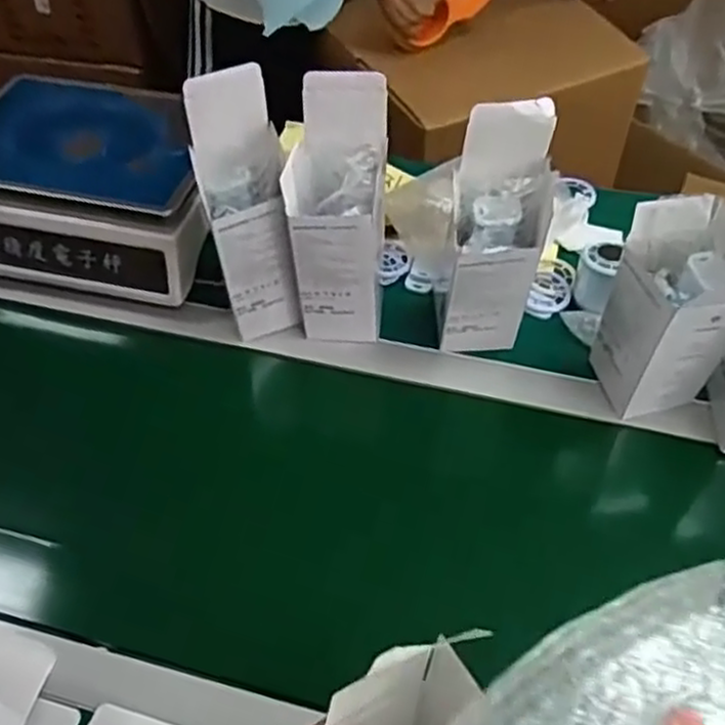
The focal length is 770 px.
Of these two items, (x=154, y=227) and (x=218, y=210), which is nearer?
(x=218, y=210)

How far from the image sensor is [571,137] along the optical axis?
1.183 m

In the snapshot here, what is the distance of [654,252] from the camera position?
610 millimetres

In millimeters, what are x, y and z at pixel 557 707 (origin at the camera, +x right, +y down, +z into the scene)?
(75, 132, 293)

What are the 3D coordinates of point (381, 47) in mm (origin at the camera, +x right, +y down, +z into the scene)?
(30, -498, 1211)

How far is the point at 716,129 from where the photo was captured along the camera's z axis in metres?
1.781

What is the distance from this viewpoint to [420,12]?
1040mm

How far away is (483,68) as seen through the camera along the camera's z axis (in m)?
1.249

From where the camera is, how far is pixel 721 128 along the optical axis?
5.829 feet

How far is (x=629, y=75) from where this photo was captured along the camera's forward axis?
114.3 cm

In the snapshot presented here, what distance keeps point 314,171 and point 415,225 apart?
200 mm

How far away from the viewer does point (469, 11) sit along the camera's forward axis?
110.8cm

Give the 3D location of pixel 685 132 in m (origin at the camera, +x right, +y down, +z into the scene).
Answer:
(0.718, -0.511, 1.701)

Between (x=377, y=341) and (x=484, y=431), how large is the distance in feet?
0.578

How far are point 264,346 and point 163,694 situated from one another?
331 mm

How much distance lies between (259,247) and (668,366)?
363 millimetres

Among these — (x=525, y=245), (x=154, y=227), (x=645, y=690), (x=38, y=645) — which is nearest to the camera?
(x=645, y=690)

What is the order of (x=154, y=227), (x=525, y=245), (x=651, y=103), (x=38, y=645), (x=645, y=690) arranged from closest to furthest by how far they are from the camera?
1. (x=645, y=690)
2. (x=38, y=645)
3. (x=525, y=245)
4. (x=154, y=227)
5. (x=651, y=103)

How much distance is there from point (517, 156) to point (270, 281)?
25.3 centimetres

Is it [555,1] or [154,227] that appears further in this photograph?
[555,1]

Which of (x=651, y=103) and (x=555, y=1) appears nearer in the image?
(x=555, y=1)

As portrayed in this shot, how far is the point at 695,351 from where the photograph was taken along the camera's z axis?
0.630 m

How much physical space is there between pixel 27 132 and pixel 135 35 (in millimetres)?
794
